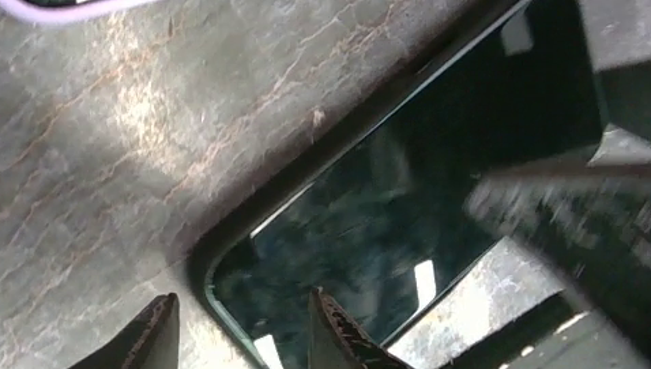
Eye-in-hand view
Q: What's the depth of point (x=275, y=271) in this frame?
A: 6.7 in
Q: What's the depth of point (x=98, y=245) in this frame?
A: 5.7 in
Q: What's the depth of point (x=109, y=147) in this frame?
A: 5.5 in
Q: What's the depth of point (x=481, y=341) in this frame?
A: 10.3 in
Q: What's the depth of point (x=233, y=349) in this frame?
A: 7.1 in
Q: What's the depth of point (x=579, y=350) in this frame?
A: 12.1 in
